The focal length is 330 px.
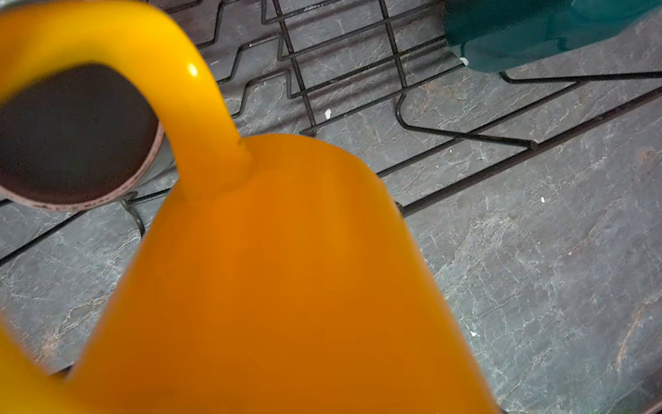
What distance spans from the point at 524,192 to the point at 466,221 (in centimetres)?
6.7

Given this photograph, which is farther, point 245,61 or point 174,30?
point 245,61

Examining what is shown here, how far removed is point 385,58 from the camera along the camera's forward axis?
272 millimetres

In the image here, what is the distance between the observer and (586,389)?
423 mm

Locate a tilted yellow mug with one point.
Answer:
[267, 295]

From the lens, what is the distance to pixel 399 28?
0.28m

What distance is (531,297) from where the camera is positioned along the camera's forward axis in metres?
0.38

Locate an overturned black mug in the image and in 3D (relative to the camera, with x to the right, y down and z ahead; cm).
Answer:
[66, 133], at (-10.2, -2.6, 10.9)

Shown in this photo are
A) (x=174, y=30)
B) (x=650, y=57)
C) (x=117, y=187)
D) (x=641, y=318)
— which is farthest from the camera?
(x=641, y=318)

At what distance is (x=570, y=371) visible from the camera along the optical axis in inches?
16.16

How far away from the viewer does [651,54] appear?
0.38 m

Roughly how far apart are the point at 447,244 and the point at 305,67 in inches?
7.89

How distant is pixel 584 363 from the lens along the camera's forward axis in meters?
0.42

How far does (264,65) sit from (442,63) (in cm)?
15.8

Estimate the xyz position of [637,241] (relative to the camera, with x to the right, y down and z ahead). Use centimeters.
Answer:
(31.8, 3.1, 41.4)

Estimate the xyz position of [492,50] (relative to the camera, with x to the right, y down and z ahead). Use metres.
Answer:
(0.110, -0.104, 0.245)

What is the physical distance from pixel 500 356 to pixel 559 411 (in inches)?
4.10

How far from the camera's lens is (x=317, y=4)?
245 mm

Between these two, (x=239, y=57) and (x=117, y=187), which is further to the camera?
(x=239, y=57)
